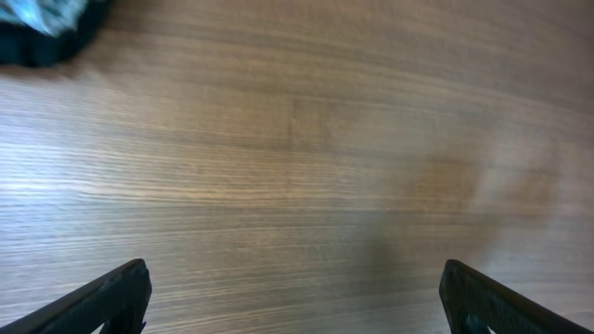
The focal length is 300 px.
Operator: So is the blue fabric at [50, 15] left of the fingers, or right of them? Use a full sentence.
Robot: The side of the gripper that the blue fabric at [50, 15] is on is the left.
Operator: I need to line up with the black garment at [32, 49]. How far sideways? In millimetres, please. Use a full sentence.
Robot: Laterally, the black garment at [32, 49] lies away from the gripper tips by 171 millimetres left.
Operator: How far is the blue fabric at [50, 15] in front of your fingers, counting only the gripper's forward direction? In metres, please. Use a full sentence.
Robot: The forward offset of the blue fabric at [50, 15] from the gripper's fingertips along the approach axis is 0.126 metres.
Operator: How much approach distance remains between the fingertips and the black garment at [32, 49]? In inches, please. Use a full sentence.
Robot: The along-axis distance from the fingertips to the black garment at [32, 49] works out to 5.3 inches.
